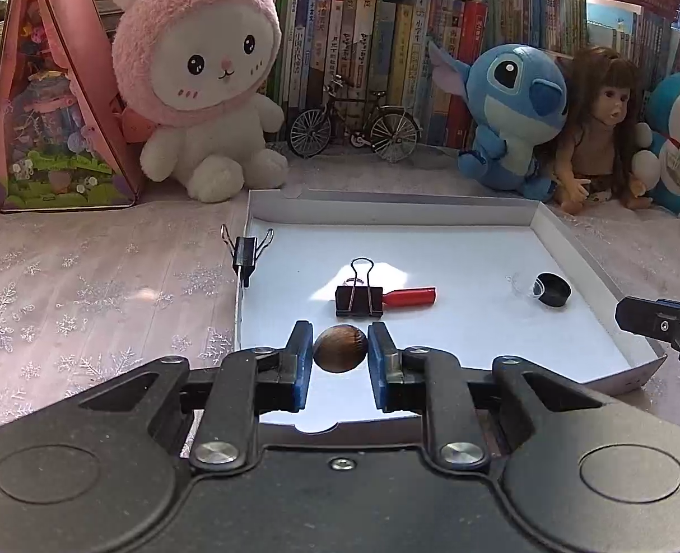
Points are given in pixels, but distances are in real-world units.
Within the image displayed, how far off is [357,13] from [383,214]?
11.25 inches

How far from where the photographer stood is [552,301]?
0.32 meters

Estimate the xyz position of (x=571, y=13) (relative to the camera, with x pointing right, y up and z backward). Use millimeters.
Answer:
(380, 415, -500)

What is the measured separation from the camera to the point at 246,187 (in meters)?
0.43

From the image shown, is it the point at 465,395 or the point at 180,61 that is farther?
the point at 180,61

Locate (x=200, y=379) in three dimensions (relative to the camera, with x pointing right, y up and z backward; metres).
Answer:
(-0.034, -0.026, -0.097)

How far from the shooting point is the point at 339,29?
465 millimetres

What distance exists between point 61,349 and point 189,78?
237 mm

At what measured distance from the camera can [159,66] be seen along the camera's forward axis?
11.32 inches

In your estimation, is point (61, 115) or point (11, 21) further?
point (61, 115)

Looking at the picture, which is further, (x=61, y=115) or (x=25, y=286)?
(x=61, y=115)

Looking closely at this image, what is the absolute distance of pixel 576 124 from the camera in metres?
0.47

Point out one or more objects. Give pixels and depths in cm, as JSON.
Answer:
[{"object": "model bicycle", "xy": [358, 140], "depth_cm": 51.7}, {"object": "shallow white cardboard tray", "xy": [566, 236], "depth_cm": 36.6}, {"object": "brown nut", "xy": [339, 349], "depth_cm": 14.5}, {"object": "black round cap", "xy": [553, 289], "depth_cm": 33.1}, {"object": "black binder clip", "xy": [358, 298], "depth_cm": 29.4}, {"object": "pink triangular toy box", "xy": [56, 101], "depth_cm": 30.7}]

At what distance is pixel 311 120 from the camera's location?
0.50 meters

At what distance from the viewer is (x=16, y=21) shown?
229mm

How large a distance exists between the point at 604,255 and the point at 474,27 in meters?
0.34

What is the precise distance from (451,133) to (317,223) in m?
0.31

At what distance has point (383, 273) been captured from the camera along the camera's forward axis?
1.103ft
